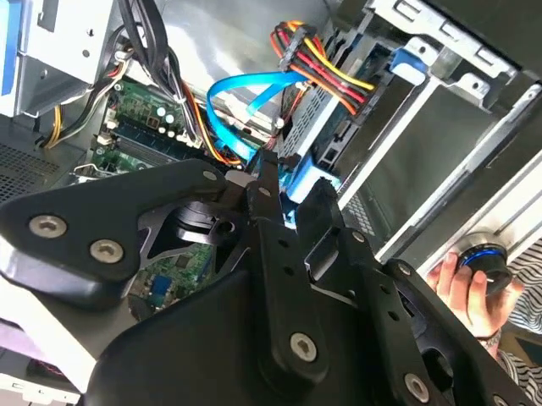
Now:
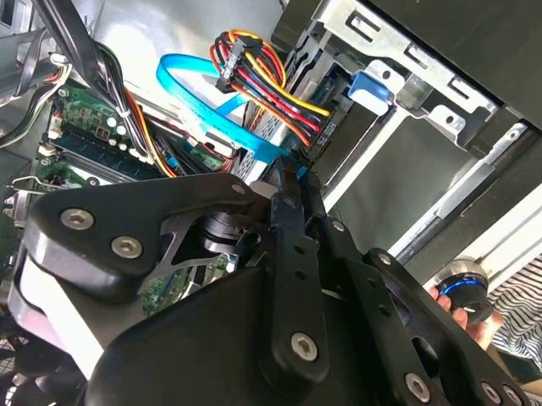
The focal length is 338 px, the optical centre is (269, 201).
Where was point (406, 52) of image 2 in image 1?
[441, 28]
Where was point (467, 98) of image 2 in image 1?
[491, 65]
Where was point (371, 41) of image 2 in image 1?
[412, 21]
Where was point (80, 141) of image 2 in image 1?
[133, 130]
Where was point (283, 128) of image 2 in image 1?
[332, 101]
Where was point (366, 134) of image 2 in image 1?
[404, 102]
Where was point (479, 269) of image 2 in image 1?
[498, 240]
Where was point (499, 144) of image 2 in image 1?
[518, 103]
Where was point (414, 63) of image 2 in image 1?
[447, 37]
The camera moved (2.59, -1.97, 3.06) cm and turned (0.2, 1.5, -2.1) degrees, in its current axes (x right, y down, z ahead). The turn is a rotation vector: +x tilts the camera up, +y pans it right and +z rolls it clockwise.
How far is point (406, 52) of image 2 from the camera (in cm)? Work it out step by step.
In image 1: (441, 28)
Lens distortion: small
Without the rotation = (441, 28) rotated by (-0.2, -1.5, 2.1) degrees = (436, 38)
Shift in x = 436 - 406 = 30 px
Pixels from centre = 436 - 269 = 167 px
Depth = (focal length * move right - pixels from centre * move ahead) / shift = (338 * 2.59 - 167 * 3.06) / 30 = (875.42 - 511.02) / 30 = 364.4 / 30 = 12.1 cm
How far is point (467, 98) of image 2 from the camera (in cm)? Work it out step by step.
In image 1: (491, 65)
Lens distortion: small
Without the rotation = (491, 65) rotated by (-0.2, -1.5, 2.1) degrees = (483, 77)
Shift in y = 77 - 98 = -21 px
Pixels from centre = 77 - 201 = -124 px
Depth = (focal length * move down - pixels from centre * move ahead) / shift = (338 * (-1.97) - (-124) * 3.06) / (-21) = (-665.86 - (-379.44)) / (-21) = -286.42 / (-21) = 13.6 cm
